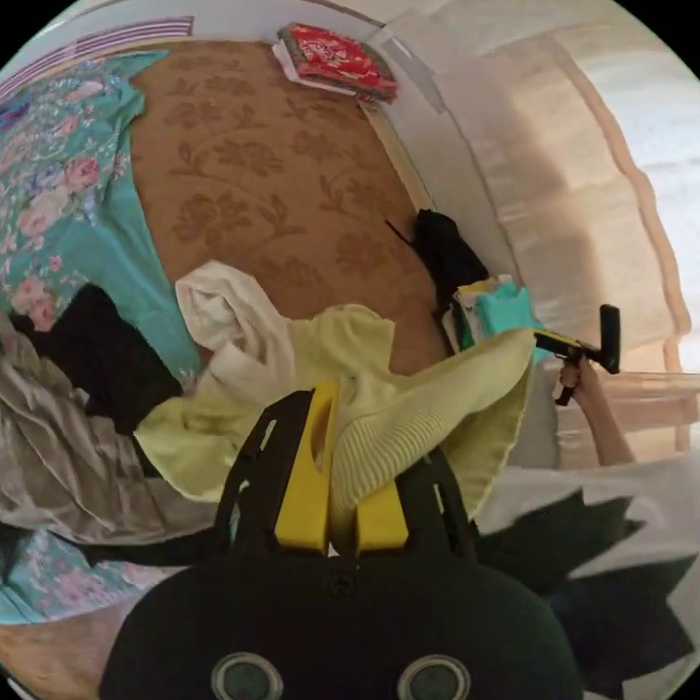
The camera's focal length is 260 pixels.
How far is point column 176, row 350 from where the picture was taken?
Roughly 481 millimeters
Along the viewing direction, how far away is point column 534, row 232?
Roughly 931 millimeters
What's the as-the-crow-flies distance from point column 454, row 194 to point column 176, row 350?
Roughly 1254 millimeters
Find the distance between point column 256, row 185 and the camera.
Roughly 697 millimeters
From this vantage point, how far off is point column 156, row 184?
Roughly 516 millimeters
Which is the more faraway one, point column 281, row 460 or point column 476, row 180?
Point column 476, row 180
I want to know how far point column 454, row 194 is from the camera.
Roughly 1059 millimeters
